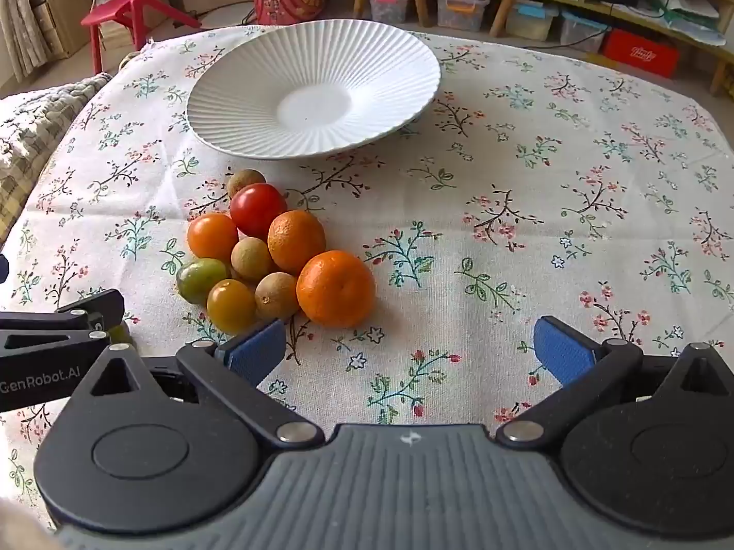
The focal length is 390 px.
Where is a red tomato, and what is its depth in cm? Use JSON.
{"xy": [257, 210], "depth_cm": 21.9}
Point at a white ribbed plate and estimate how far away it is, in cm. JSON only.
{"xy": [314, 97], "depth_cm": 31.9}
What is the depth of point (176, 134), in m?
0.293
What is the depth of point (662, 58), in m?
1.001
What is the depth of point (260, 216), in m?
0.220
